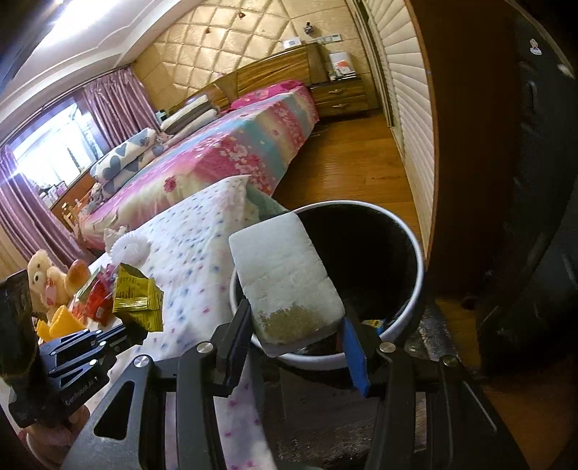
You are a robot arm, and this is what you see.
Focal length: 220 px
**How far is the surface at (212, 124) from me, looking through this camera? Give it in millimeters. Reply in plain English.**
About 1384 millimetres from the camera.

**Estimate the camera's range to the surface at (404, 238). Give it in millimeters. Reply in plain English.**
The camera is 210 millimetres from the surface at (404, 238).

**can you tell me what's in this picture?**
a black gripper holds a white, textured block over a round dark container with a pale rim, while another gripper at the left is by a yellow piece, in a room with a bed and patterned covers.

**How far does the surface at (166, 308) sit from the white foam block at (285, 278)? Give it in millimeters. Reply in plain English.**
I get 179 millimetres.

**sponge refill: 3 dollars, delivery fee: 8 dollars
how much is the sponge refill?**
3 dollars

**Is the camera closer to the surface at (198, 276) than to the white foam block at (285, 278)?**
no

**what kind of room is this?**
a bedroom

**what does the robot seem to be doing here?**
putting items into a round container

